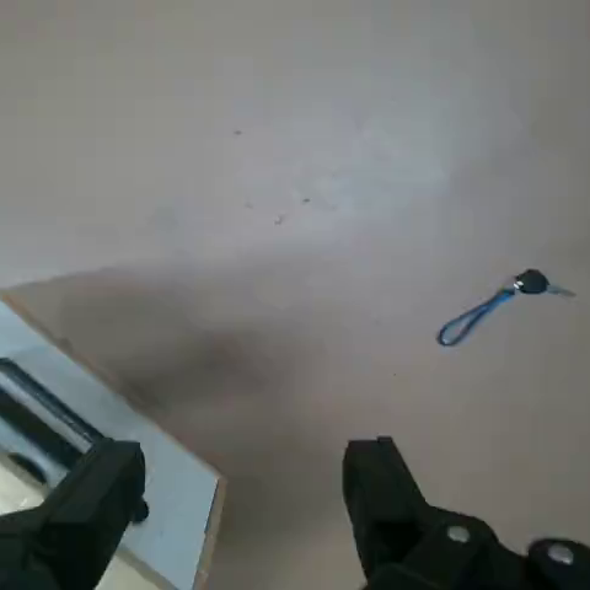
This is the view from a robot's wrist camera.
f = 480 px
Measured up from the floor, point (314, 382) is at 0.0 cm.
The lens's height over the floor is 52.8 cm.
